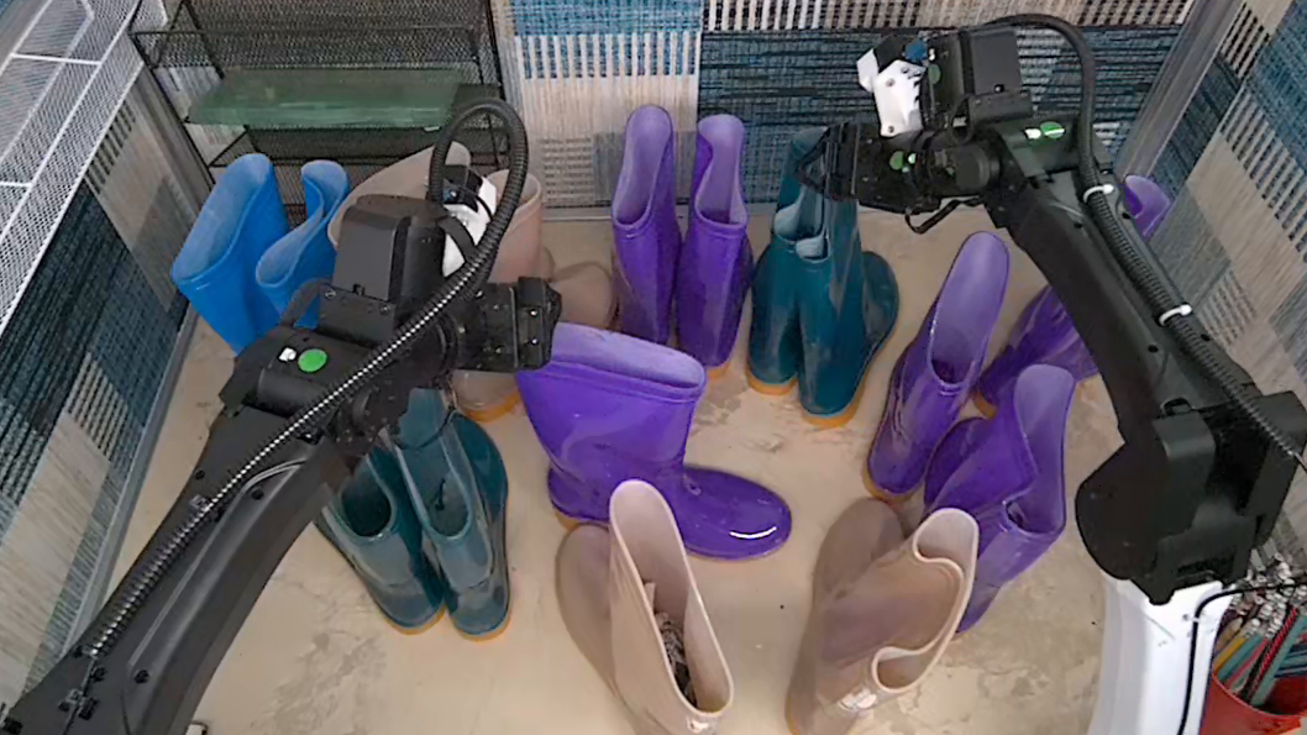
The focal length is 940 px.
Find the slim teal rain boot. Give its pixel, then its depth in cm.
(382, 535), 66.4 cm
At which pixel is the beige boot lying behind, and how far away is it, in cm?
(914, 584), 65.4 cm
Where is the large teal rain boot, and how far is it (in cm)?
(466, 529), 66.4 cm
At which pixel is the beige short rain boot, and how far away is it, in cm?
(629, 577), 63.9 cm
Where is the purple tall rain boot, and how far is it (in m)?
(647, 229), 0.864 m
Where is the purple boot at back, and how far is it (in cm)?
(717, 262), 88.2 cm
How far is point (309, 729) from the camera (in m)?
0.837
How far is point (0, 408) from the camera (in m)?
0.846
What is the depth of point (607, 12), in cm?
105.2
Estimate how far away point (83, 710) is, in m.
0.406
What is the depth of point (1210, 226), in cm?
108.2
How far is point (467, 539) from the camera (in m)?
0.670
